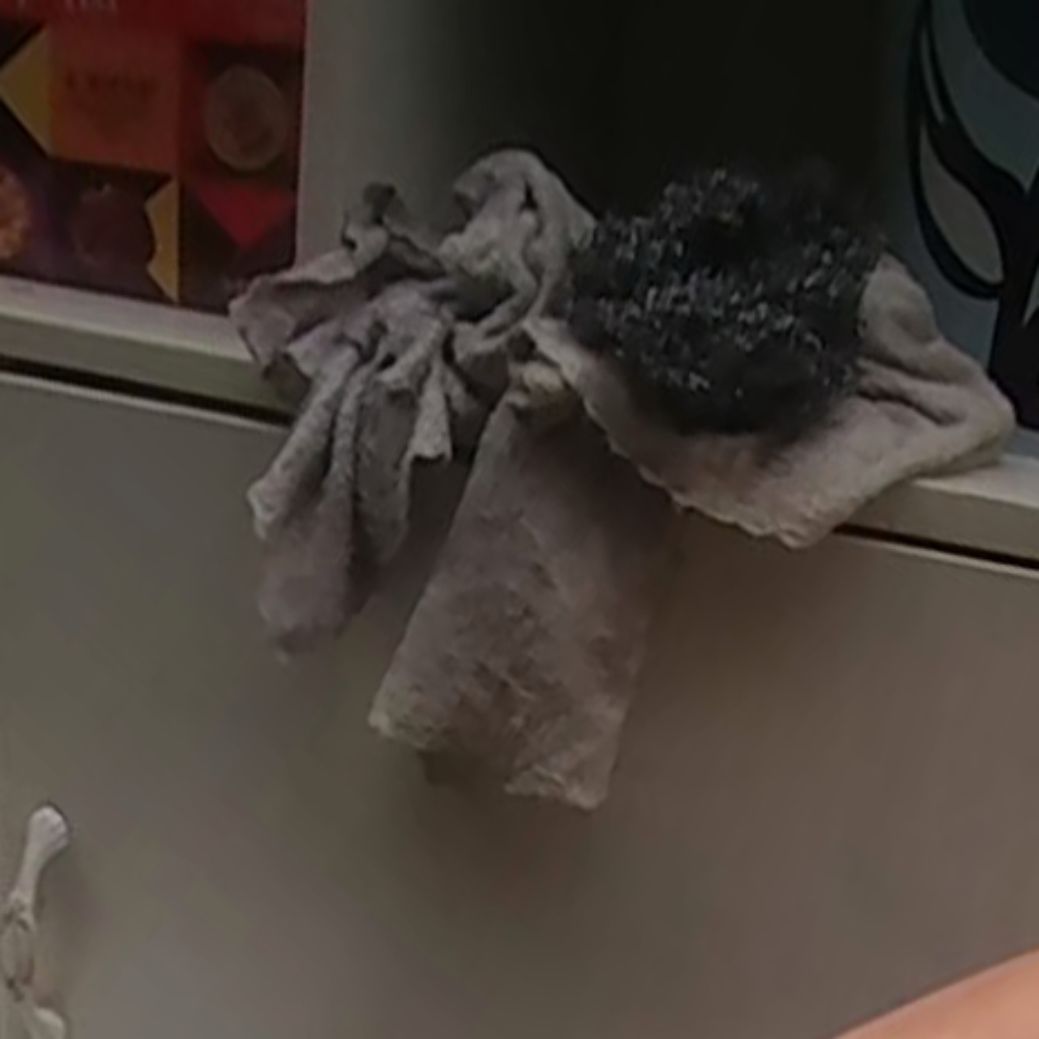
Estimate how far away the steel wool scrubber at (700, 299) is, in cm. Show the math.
Edge pixels: (559, 299), (862, 299)
True size ≈ 10.0 cm
Apparent size = 862 − 559 = 303 px
Focal length ≈ 1460 px
Depth = focal length × true size ÷ apparent size = 1460 × 10.0 ÷ 303 = 48.2 cm
